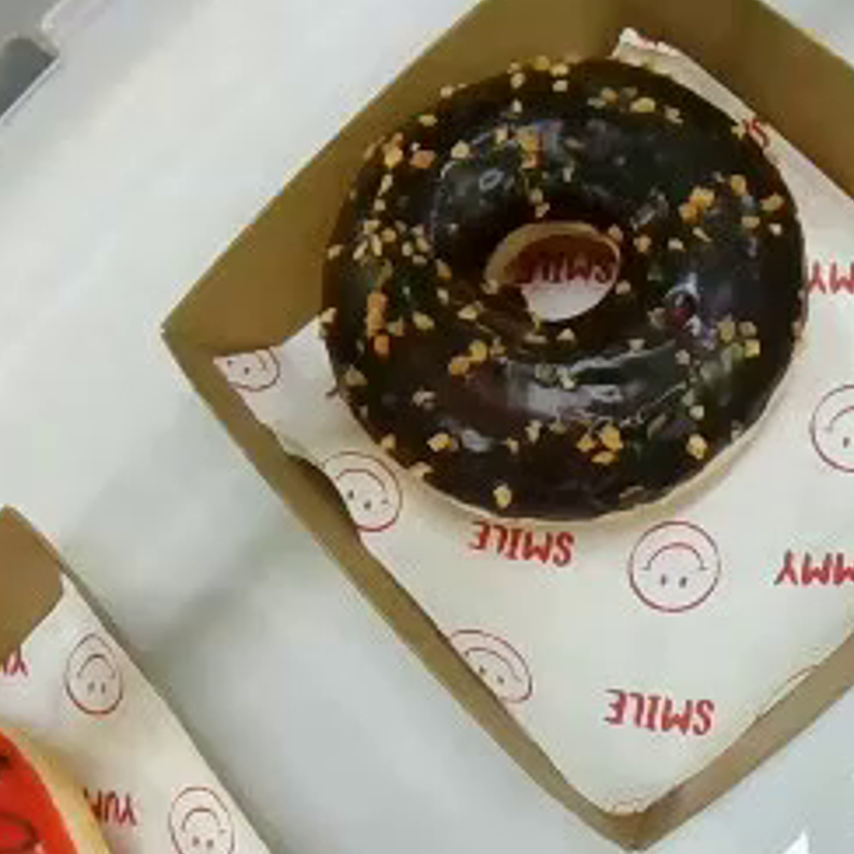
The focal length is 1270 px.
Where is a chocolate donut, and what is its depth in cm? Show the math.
Pixel: (582, 414)
Endpoints: (327, 288), (803, 288)
Size in pixels = 803 - 327 = 476 px
Real size: about 8.8 cm
Distance from the camera = focal length * real size / size in pixels = 1270 * 8.8 / 476 = 23.5 cm
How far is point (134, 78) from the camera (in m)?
0.293
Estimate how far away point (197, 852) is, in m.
0.261
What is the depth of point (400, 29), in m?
0.276
